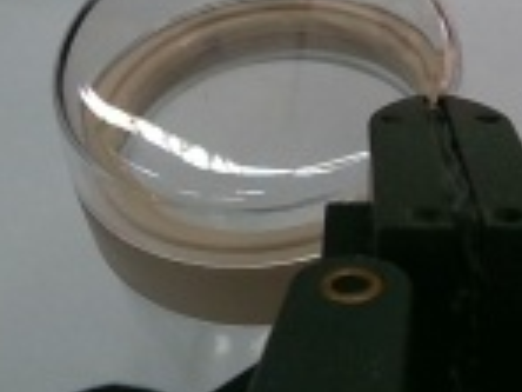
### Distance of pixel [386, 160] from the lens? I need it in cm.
9.3 cm

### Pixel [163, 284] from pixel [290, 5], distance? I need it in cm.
7.4 cm

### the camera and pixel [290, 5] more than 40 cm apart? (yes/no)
no

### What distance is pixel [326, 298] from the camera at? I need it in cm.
7.1 cm

